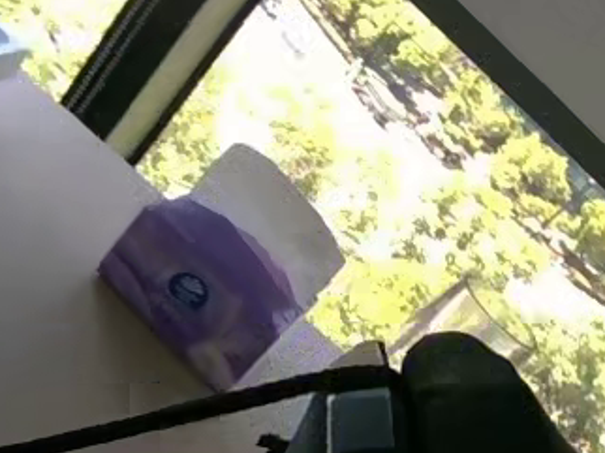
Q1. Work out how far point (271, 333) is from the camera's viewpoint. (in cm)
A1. Its depth is about 46.7 centimetres.

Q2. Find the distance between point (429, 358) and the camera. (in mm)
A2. It's about 85 millimetres away.

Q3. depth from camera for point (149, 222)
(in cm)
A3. The camera is 46.0 centimetres from point (149, 222).

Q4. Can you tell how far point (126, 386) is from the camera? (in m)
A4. Roughly 0.408 metres.

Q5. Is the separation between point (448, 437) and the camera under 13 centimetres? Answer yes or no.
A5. yes

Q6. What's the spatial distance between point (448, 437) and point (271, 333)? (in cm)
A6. Somewhere around 40.1 centimetres.

